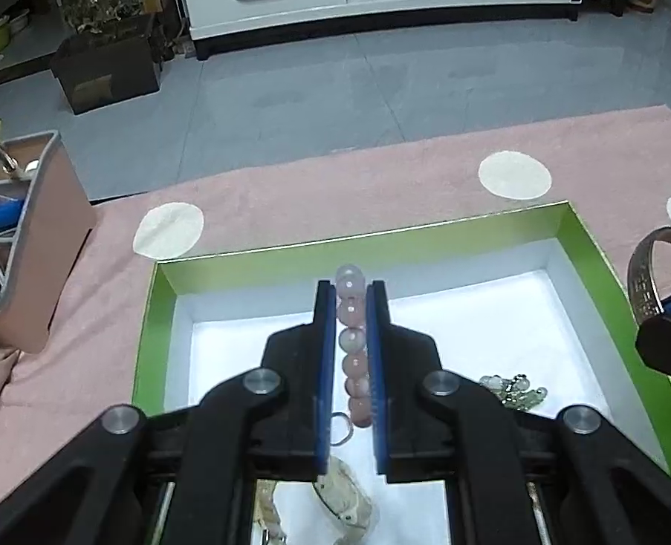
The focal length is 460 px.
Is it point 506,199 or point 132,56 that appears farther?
point 132,56

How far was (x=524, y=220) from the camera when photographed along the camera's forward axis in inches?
11.12

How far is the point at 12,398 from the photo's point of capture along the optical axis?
0.952 ft

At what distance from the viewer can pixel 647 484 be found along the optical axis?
0.055m

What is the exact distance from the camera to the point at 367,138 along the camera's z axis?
1209 mm

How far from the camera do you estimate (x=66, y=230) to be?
0.361 m

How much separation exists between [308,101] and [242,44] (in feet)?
1.672

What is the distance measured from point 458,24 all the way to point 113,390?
6.098ft

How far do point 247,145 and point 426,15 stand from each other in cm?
98.3

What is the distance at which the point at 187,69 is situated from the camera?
5.128 ft

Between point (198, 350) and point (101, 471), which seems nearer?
point (101, 471)

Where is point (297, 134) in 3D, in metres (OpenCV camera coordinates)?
(-0.109, -0.389, 1.244)

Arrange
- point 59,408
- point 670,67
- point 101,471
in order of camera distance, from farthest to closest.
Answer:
point 670,67 > point 59,408 > point 101,471

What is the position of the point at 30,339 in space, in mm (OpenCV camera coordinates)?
(-244, 67, 309)

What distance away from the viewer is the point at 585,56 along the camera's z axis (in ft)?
4.706

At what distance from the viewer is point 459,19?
161.6 cm

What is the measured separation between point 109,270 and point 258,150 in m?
0.912

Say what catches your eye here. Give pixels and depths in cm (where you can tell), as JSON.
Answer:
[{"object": "bead bracelet", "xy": [351, 346]}, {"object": "box", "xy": [154, 301], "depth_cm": 26.3}]
